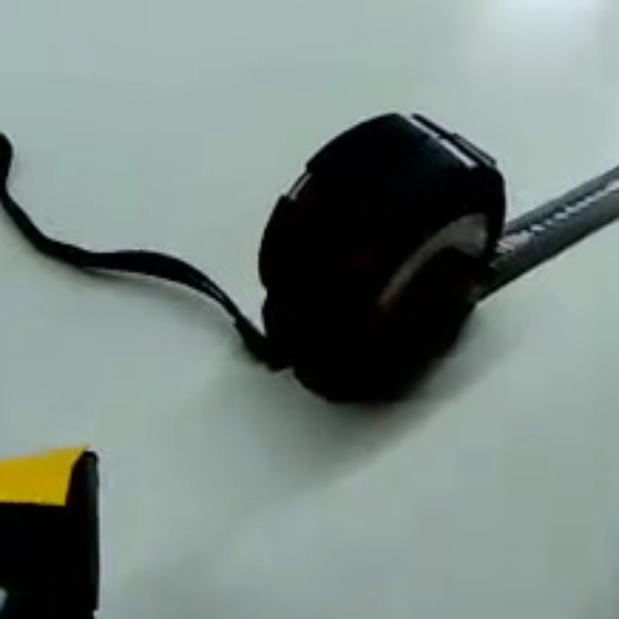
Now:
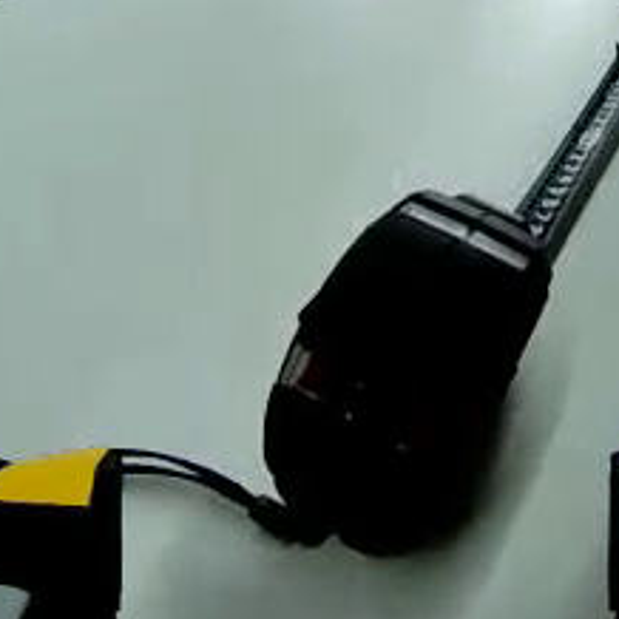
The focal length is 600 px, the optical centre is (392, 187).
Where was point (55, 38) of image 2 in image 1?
[214, 11]
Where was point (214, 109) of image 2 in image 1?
[323, 89]
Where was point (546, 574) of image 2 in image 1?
[447, 465]
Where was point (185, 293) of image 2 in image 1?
[255, 192]
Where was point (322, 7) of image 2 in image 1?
[437, 44]
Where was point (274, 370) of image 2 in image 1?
hidden
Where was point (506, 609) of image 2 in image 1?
[402, 475]
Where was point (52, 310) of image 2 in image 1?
[152, 175]
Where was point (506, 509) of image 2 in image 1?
[435, 405]
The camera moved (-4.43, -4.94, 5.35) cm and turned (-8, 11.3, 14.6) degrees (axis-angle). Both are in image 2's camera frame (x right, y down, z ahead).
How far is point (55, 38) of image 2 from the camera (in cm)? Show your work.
Same point in image 1: (214, 11)
Lens distortion: too large to triangulate
Depth by eye: about 31.8 cm
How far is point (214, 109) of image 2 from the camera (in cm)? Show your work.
Same point in image 1: (323, 89)
Lens distortion: too large to triangulate
Depth by eye: about 28.3 cm
